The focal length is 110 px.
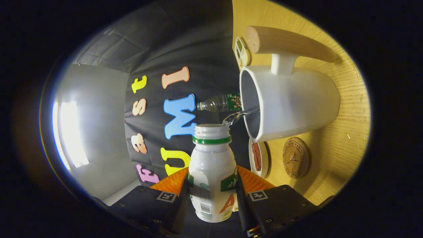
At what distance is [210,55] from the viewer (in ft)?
2.505

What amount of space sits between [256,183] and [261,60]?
1.007 feet

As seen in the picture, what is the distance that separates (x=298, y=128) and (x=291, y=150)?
4.80 inches

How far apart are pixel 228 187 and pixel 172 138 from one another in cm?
81.7

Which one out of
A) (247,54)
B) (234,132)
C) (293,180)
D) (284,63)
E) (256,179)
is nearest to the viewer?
(284,63)

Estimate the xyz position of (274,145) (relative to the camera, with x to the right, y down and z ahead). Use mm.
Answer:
(155, 64, 246)

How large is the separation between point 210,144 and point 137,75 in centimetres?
141.2

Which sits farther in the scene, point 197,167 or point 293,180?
point 293,180

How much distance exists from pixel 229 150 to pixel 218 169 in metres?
0.025

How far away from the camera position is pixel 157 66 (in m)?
0.865

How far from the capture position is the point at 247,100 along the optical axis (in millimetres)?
128

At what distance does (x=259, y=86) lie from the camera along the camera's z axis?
5.8 centimetres

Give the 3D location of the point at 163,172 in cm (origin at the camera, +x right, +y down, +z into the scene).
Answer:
(-48.2, 53.7, 83.9)

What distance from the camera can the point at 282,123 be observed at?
62mm

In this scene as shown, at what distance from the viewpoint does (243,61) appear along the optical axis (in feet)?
1.176

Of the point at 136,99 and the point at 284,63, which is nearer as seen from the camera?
the point at 284,63

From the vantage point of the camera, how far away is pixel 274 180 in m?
0.231

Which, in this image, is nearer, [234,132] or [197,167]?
[197,167]

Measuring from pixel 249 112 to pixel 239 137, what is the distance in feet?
2.005

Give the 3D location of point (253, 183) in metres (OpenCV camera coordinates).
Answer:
(0.039, 0.069, 0.088)

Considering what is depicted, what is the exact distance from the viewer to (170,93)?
844mm

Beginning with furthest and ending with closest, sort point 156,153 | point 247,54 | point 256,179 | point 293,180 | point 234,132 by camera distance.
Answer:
point 156,153, point 234,132, point 247,54, point 293,180, point 256,179

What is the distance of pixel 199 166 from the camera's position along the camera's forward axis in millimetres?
96
